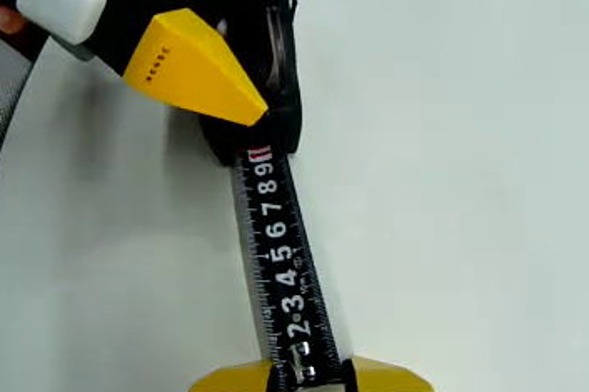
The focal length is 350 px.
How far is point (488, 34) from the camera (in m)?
0.22
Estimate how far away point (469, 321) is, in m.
0.13
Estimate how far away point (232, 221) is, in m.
0.16
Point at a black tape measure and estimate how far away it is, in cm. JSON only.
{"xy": [292, 314], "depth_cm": 12.0}
